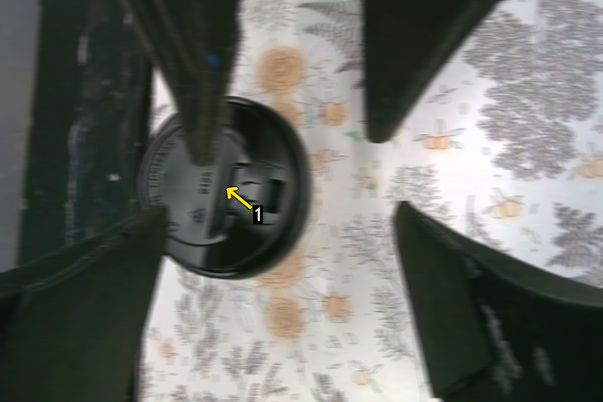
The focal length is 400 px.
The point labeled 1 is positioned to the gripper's left.
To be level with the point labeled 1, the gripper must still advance 0.029 meters.
